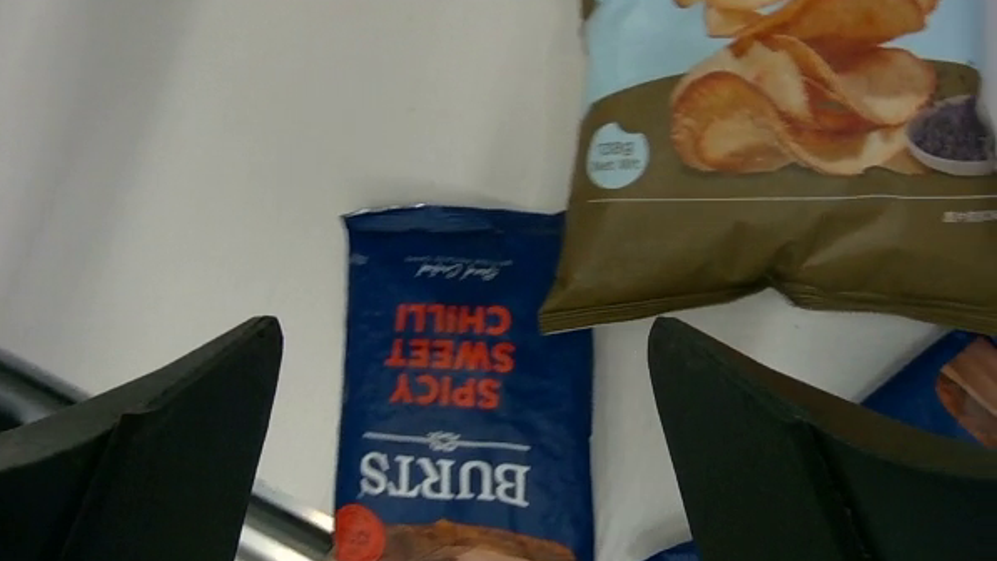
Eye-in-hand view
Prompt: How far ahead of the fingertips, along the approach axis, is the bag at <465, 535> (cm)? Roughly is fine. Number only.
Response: 1

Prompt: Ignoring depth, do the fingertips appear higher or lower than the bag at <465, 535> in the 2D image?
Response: higher

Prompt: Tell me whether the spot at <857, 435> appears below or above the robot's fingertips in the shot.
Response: below

